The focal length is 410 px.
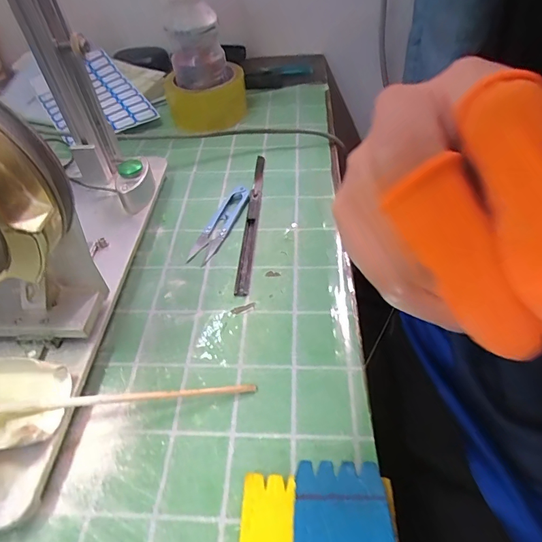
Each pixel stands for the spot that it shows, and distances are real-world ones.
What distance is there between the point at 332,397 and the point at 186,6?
409mm

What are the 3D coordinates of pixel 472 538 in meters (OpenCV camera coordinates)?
(0.134, 0.178, 0.272)

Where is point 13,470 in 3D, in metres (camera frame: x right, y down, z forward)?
(-0.147, 0.114, 0.233)

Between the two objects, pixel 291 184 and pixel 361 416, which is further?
pixel 291 184

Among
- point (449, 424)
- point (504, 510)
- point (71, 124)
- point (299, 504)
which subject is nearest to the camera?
point (299, 504)

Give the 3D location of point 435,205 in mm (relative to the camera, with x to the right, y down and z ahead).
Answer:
(41, -16, 101)

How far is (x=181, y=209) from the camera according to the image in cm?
41.1

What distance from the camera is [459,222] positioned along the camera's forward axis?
99 mm

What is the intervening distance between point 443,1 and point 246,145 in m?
0.32

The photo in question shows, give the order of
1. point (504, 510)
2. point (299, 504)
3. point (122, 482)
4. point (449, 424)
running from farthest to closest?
point (449, 424) > point (504, 510) > point (122, 482) > point (299, 504)

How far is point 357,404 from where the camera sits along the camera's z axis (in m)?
0.27

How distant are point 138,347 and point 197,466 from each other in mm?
102

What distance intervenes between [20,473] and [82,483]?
1.35 inches

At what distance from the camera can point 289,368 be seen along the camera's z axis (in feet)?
0.94

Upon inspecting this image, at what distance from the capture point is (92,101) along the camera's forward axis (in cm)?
39.1

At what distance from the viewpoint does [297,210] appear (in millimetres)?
397

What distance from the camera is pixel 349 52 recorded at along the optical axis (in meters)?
0.65

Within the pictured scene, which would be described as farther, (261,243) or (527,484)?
(261,243)

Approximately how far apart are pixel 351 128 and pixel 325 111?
212 mm

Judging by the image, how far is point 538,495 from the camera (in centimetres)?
25.9

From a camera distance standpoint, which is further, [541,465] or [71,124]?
[71,124]

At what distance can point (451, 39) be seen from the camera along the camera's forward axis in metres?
0.54

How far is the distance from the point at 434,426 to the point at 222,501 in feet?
0.60
